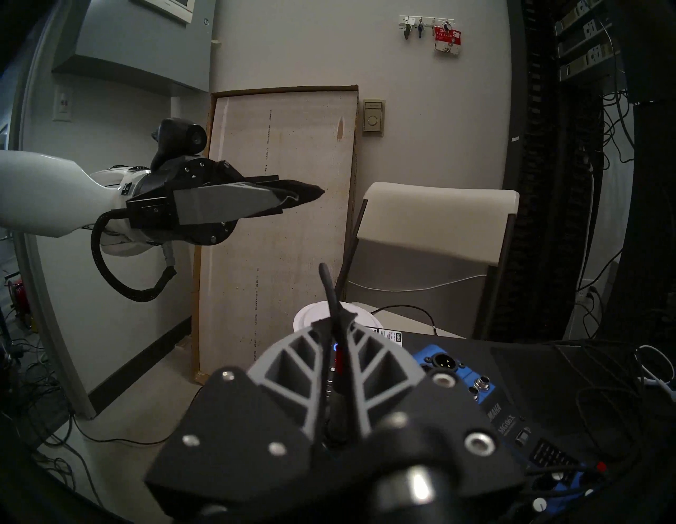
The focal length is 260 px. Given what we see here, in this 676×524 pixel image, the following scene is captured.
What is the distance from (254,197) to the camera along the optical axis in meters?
0.182

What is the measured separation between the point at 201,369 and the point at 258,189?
122.5 centimetres

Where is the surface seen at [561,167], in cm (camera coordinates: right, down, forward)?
(79.3, -30.6, 76.1)

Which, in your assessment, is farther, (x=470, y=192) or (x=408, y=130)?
(x=408, y=130)

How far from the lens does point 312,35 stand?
93.3 cm

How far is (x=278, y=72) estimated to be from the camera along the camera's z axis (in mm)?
999

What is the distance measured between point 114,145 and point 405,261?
1235 millimetres

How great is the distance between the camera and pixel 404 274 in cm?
112.9

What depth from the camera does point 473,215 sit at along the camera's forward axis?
70.2 cm

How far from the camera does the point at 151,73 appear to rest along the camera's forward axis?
720mm

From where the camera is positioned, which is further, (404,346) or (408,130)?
(408,130)

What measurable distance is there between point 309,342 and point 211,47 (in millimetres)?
1434

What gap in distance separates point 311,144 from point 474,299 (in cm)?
95.7

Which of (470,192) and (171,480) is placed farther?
(470,192)

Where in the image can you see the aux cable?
(331, 292)

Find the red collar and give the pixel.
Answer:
(338, 360)

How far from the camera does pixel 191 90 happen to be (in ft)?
3.121

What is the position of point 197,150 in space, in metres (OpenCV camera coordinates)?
(-0.125, -0.096, 0.220)

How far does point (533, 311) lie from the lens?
0.918 metres
